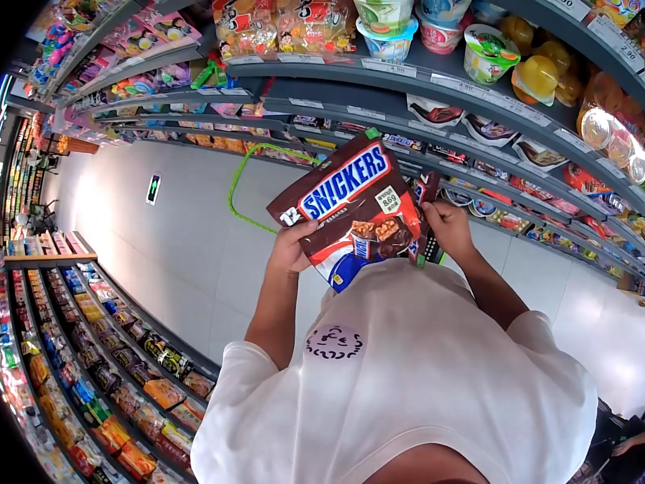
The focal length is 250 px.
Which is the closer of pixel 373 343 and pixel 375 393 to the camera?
pixel 375 393

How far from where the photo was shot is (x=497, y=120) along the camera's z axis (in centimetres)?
39.9

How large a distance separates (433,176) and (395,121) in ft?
0.81

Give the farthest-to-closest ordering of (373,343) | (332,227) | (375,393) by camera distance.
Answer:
(332,227) > (373,343) > (375,393)

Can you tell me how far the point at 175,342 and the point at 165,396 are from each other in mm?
584

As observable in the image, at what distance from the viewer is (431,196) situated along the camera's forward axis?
0.42m

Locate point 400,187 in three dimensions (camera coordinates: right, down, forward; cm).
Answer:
(12.4, -8.9, 37.9)

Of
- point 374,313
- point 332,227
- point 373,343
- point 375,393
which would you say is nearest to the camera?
point 375,393

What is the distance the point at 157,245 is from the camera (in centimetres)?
172.5

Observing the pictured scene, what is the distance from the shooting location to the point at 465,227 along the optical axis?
38.3 cm

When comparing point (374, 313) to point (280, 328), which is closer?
point (374, 313)

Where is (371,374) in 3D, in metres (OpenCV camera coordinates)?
(0.047, 0.135, 0.225)

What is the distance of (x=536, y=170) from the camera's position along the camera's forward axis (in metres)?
0.45

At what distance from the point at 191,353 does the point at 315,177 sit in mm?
1883

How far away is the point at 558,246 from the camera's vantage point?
0.91 meters

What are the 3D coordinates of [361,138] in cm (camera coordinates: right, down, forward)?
(6.2, -17.0, 38.0)

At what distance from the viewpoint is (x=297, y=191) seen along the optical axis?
38.0 centimetres

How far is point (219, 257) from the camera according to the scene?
1541 millimetres

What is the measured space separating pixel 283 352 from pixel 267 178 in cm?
129.1

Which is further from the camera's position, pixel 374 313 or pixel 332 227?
pixel 332 227

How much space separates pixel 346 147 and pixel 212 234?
1.41m

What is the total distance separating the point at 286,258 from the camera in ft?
1.35

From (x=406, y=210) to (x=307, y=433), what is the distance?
0.34m
